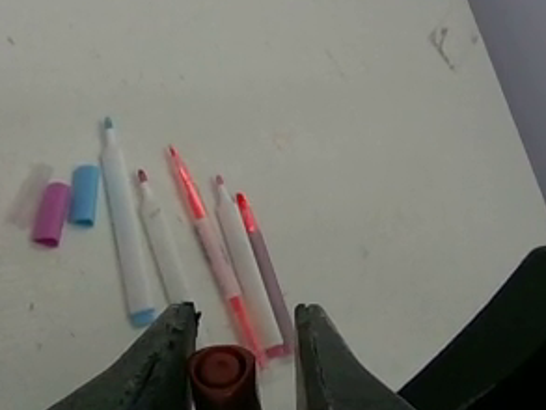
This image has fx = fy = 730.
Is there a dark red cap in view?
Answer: yes
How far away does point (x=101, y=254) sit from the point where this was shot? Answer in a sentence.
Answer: The z-distance from the camera to point (x=101, y=254) is 37.2 cm.
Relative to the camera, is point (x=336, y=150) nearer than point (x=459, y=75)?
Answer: yes
